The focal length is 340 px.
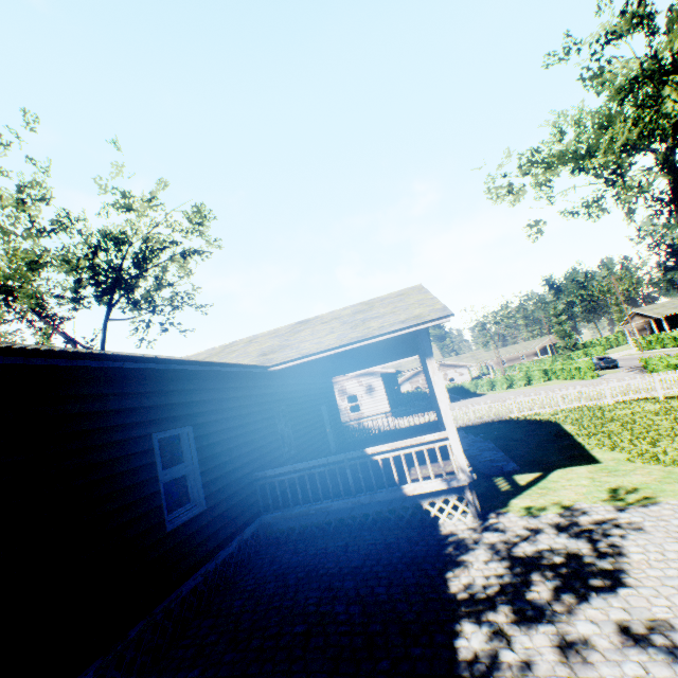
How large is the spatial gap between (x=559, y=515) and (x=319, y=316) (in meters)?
9.62

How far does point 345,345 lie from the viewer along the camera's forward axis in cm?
761

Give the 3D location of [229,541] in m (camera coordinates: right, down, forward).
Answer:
(-2.23, 4.13, 6.91)

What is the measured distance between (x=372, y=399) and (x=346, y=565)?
2008 centimetres

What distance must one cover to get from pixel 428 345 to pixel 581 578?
4.59 meters

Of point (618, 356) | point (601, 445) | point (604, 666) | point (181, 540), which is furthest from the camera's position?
point (618, 356)

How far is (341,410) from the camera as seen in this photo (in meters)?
26.6

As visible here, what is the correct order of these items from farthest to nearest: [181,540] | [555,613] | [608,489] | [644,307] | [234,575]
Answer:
[644,307] > [608,489] > [234,575] > [181,540] > [555,613]

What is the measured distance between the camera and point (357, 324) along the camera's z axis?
30.4ft

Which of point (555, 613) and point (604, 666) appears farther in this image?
point (555, 613)

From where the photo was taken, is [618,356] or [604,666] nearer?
[604,666]

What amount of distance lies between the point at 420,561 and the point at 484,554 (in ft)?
3.64

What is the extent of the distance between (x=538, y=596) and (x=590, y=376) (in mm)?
39123

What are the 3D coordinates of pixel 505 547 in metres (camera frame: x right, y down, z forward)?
(2.93, 3.66, 5.95)

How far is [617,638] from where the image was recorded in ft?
12.3

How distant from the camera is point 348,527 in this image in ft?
26.0

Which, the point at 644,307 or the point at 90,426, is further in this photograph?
the point at 644,307

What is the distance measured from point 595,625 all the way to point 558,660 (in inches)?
30.3

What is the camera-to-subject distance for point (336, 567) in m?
6.21

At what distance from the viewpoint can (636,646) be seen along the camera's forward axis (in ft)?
11.8

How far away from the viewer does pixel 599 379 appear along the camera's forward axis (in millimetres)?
33469

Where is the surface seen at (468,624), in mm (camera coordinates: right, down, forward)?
(1645, 3619, 4297)

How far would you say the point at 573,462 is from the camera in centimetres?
970
